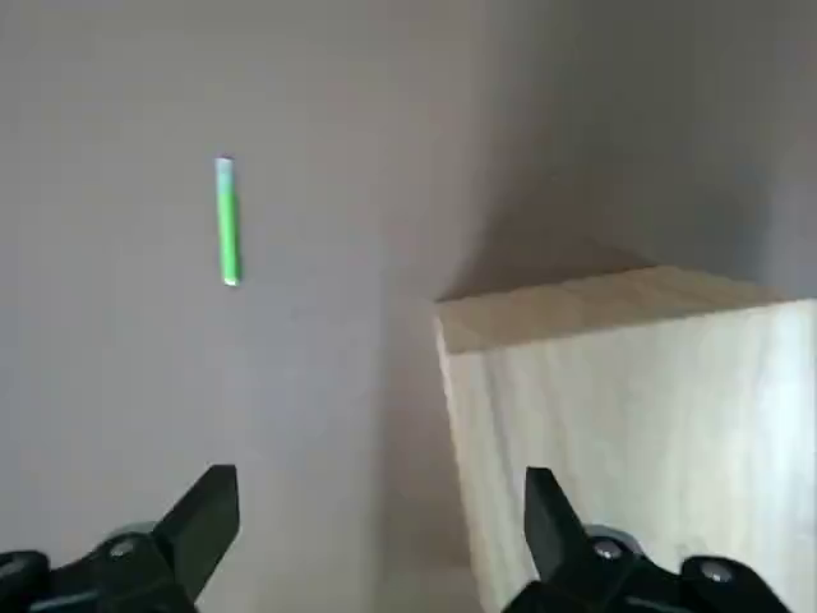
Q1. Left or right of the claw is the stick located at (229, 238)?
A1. Left.

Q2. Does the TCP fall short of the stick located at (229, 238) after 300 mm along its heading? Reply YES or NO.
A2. YES.

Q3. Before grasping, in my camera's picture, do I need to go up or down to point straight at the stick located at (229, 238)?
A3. Up.

